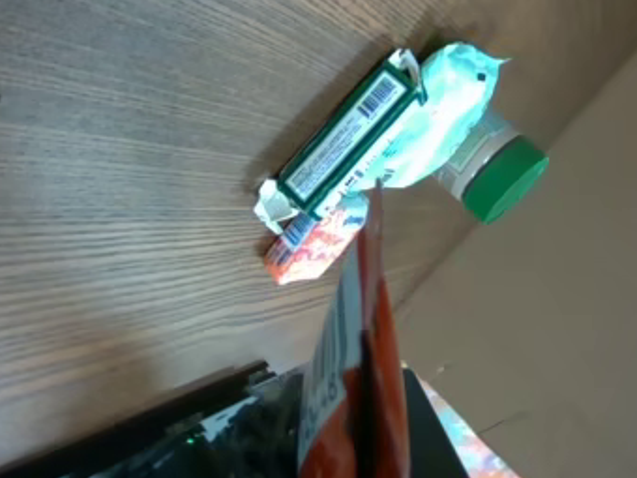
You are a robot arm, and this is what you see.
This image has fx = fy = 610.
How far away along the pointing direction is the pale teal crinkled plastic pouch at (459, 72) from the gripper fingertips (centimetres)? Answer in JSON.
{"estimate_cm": 28.1}

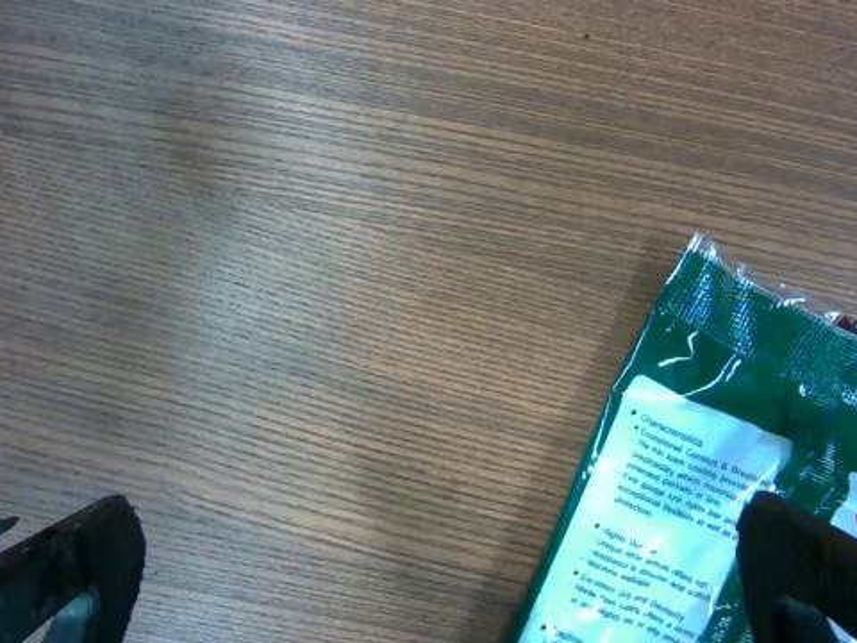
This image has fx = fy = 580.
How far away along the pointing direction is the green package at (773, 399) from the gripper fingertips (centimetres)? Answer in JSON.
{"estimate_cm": 7.6}

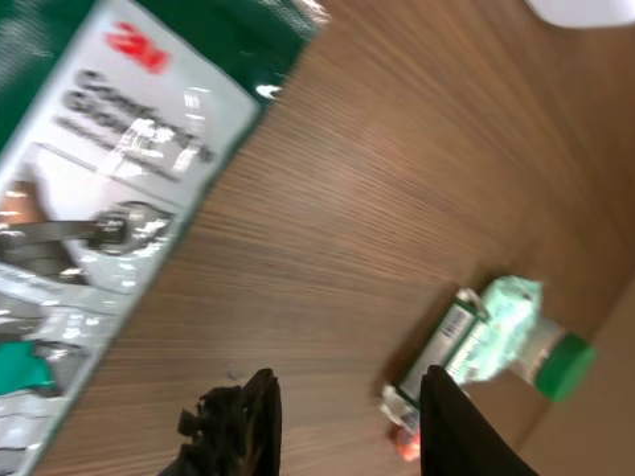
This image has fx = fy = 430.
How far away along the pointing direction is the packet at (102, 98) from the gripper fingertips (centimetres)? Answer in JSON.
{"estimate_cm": 5.7}

